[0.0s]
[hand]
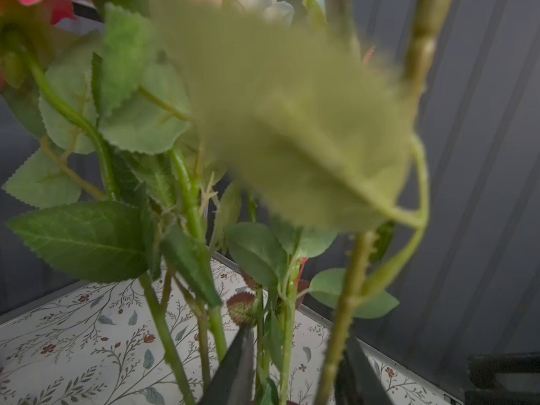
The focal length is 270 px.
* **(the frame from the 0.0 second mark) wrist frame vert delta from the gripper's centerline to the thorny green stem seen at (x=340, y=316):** up by 1.7 centimetres
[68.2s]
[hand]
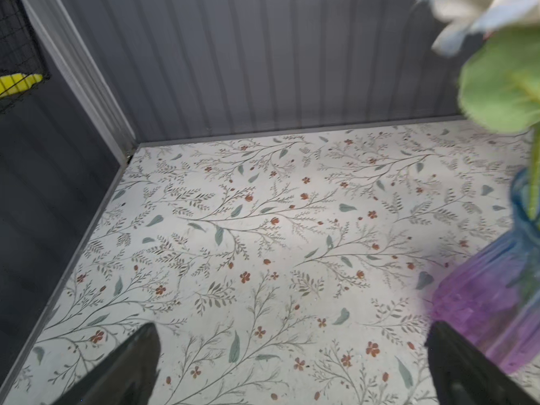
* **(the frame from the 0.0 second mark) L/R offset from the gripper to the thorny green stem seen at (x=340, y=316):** right by 1.5 centimetres
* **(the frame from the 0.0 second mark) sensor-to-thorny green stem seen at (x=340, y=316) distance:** 8.1 centimetres
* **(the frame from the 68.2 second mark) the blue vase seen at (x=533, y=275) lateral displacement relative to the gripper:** right by 19.1 centimetres
